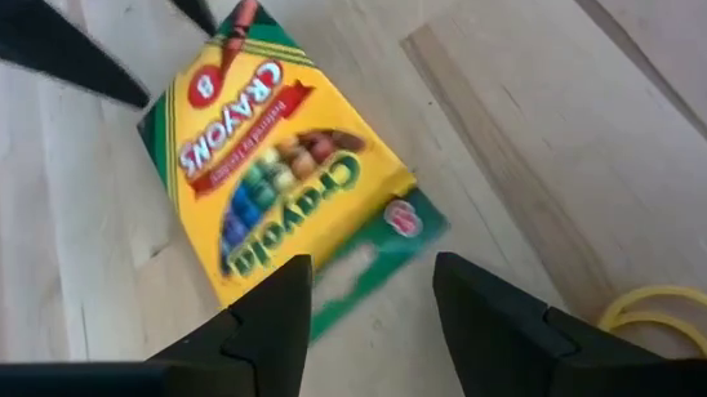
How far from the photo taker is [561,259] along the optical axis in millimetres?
97

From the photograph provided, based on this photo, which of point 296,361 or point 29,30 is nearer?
point 296,361

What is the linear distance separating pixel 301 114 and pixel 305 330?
0.066 m

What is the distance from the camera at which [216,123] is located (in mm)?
142

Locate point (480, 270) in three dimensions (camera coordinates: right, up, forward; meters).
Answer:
(0.029, -0.016, 0.095)

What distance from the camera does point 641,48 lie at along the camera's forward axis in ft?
0.328

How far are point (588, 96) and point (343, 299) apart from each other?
0.267 ft

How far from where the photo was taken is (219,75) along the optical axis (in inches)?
5.66

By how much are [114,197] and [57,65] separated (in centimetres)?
5.4

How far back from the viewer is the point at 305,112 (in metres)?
0.128

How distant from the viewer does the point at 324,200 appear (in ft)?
0.399

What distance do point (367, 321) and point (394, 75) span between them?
72 mm

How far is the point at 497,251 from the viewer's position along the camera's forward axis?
0.339 ft

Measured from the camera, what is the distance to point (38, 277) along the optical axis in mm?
184

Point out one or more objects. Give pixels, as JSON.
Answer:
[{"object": "yellow rubber band", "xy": [662, 315]}]

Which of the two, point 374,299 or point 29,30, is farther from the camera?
point 29,30

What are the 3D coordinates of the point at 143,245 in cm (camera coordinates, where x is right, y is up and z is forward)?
(-8.0, -1.8, 15.8)

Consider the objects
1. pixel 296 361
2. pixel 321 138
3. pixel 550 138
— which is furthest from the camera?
pixel 321 138
